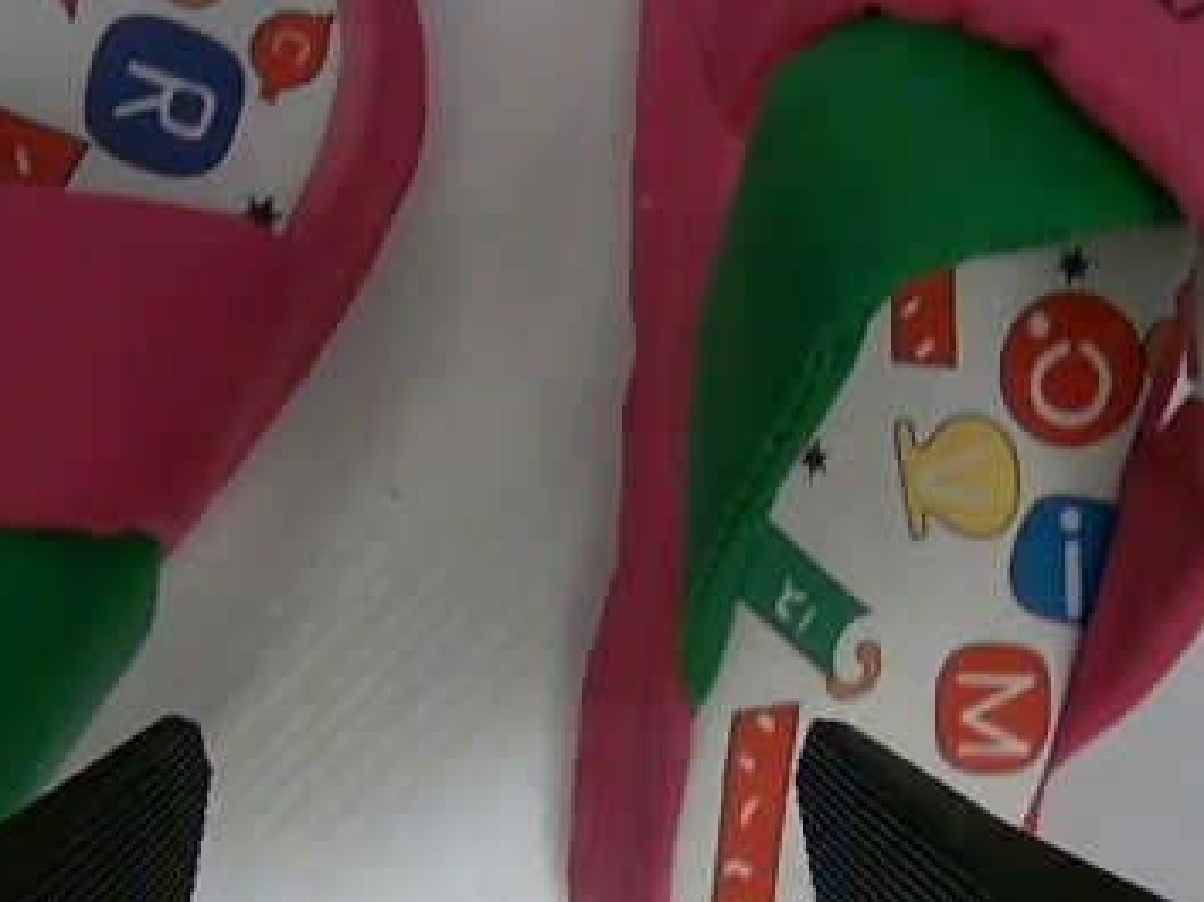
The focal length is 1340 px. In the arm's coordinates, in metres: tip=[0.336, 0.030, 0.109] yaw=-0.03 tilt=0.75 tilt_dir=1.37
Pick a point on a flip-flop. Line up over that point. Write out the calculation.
Flip-flop: at (984, 168)
Going straight down, the gripper lands at: (418, 630)
Offset right in the image ≈ 0.059 m
Offset up in the image ≈ 0.068 m
Image right, in the arm's axes = (cos(yaw), sin(yaw)) = (cos(-0.03), sin(-0.03)) = (1.000, -0.030)
Image up, in the arm's axes = (-sin(yaw), cos(yaw)) = (0.030, 1.000)
Move = offset right * image right + offset up * image up = 0.059 * (1.000, -0.030) + 0.068 * (0.030, 1.000) = (0.061, 0.066) m
New position = tip + move = (0.336, 0.030) + (0.061, 0.066) = (0.397, 0.096) m
Length of the move = sqrt(0.061^2 + 0.066^2) = 0.090 m
Lined up before the move (within 0.02 m)? 0.090 >= 0.02, so no
